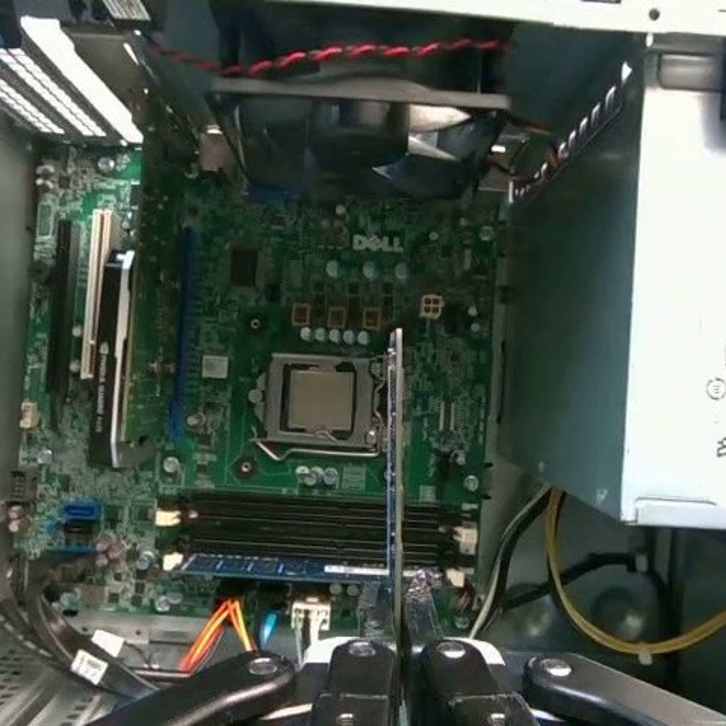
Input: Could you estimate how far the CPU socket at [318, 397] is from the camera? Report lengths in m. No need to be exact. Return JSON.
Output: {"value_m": 0.31}
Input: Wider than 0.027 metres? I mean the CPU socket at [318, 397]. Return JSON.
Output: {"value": true}
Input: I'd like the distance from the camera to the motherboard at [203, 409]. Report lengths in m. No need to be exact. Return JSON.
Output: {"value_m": 0.31}
